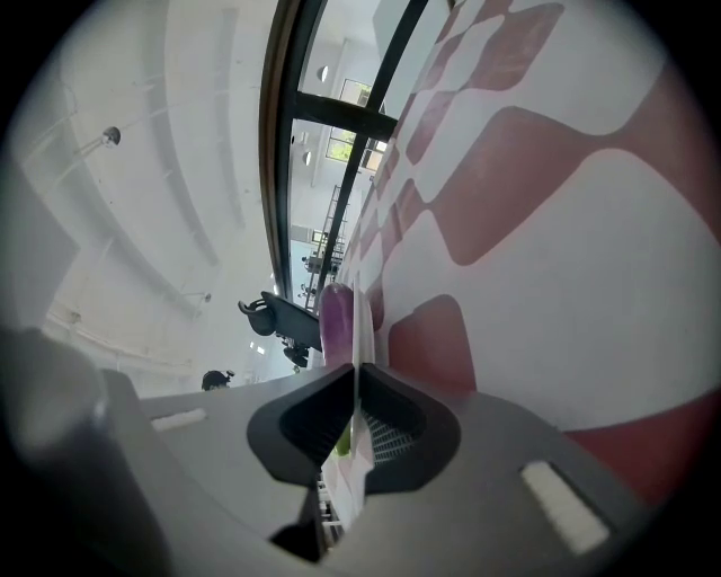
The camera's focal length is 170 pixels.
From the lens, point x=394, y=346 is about 144 millimetres away.
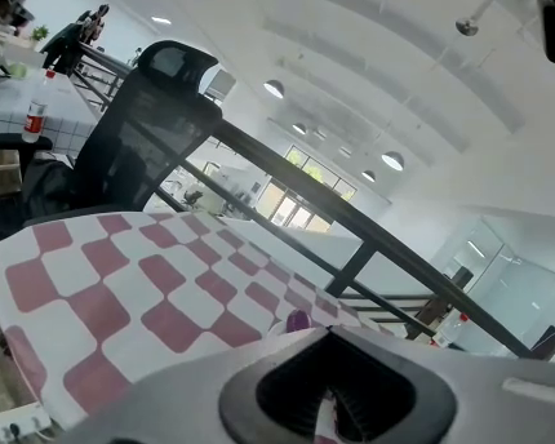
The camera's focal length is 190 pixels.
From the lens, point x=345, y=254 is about 1994 millimetres away.
